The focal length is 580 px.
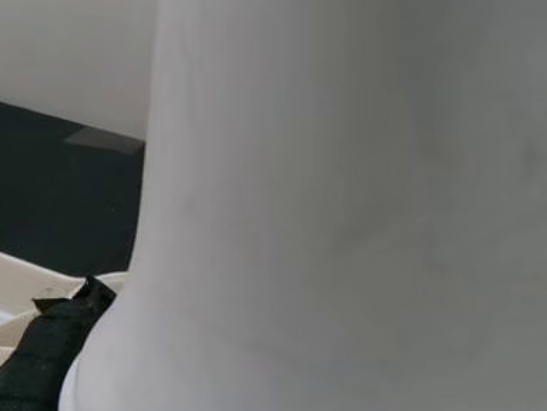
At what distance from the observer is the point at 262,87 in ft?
0.192

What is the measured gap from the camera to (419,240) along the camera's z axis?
0.060m

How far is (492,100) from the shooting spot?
59 millimetres

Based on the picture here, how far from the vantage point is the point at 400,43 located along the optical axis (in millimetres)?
56

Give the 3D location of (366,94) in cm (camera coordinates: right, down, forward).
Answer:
(0.9, -1.0, 5.7)

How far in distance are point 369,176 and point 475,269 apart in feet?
0.054

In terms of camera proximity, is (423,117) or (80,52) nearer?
(423,117)

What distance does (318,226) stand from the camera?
0.194ft

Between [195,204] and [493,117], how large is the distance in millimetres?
31

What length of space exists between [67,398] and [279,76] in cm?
4.2

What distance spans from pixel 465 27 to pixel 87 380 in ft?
0.172

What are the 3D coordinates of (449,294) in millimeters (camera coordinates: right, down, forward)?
(18, 10, 63)

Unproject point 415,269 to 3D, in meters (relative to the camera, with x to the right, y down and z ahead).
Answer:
(0.014, 0.007, 0.061)

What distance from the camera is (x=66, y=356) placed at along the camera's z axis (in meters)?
0.072

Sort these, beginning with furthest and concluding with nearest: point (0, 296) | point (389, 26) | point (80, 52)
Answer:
point (80, 52)
point (0, 296)
point (389, 26)

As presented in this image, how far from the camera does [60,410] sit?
0.063 meters

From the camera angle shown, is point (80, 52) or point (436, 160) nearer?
point (436, 160)

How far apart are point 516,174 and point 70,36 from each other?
0.476 m

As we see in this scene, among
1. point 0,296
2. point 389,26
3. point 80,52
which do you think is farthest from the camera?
point 80,52

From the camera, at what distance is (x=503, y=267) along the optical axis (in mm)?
67

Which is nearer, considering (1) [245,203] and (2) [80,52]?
(1) [245,203]

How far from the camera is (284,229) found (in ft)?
0.196
